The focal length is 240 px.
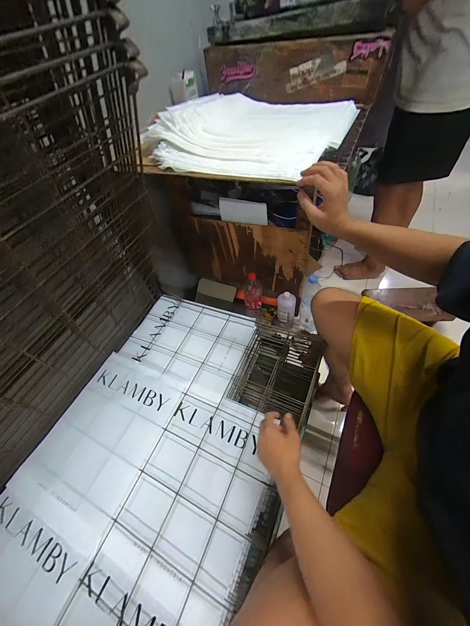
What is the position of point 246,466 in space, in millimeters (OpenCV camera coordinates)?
(27, 366, 574)

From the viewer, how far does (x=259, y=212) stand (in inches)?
34.94

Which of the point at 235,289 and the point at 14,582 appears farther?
the point at 235,289

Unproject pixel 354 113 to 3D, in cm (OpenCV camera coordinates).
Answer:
(36.6, -61.3, 74.1)

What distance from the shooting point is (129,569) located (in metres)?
0.50

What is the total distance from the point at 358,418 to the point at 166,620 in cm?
52.8

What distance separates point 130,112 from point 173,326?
1.934ft

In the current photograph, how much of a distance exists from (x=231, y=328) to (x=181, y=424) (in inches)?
12.78

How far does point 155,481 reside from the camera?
1.895ft

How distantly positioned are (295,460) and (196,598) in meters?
0.34

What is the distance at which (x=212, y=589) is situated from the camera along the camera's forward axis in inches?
18.35

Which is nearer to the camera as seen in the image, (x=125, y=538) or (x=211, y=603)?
(x=211, y=603)

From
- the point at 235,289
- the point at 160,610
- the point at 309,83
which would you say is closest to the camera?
the point at 160,610

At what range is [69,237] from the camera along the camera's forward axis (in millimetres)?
527

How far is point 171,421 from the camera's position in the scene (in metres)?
0.66

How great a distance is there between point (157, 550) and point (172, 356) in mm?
451

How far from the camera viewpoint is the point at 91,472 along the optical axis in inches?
22.92

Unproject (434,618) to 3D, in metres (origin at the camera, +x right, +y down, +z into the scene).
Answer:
(0.217, 0.334, 0.263)

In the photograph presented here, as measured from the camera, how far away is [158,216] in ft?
3.17

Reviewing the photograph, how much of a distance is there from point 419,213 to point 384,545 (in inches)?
82.78

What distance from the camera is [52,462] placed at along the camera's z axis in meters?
0.61

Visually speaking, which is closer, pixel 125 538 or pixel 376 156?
pixel 125 538

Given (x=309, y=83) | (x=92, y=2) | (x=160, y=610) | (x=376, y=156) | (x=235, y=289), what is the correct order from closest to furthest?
(x=92, y=2) → (x=160, y=610) → (x=309, y=83) → (x=235, y=289) → (x=376, y=156)
